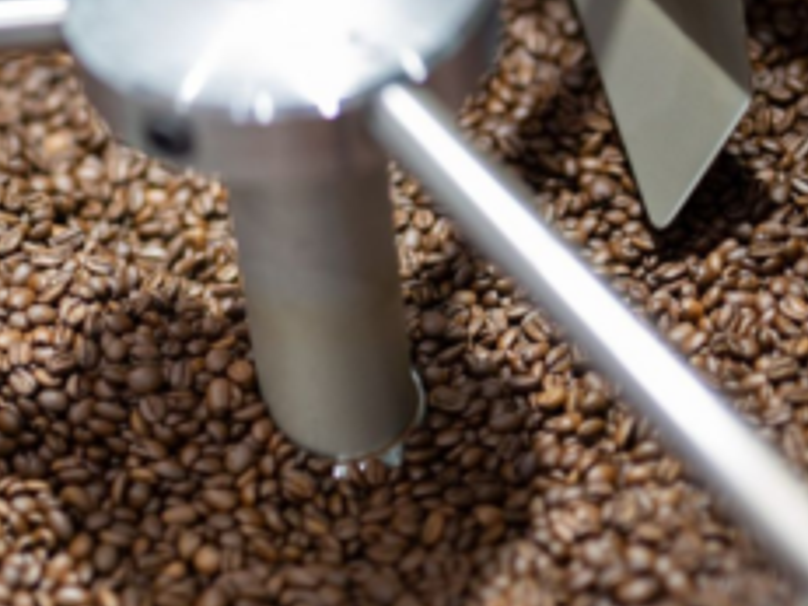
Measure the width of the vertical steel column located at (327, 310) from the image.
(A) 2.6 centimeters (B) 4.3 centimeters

B

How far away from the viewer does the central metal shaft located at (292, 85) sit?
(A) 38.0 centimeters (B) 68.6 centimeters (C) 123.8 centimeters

B

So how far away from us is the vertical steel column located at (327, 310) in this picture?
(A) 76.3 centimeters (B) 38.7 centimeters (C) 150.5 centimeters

A

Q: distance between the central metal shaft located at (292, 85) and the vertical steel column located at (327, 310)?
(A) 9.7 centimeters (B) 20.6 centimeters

A

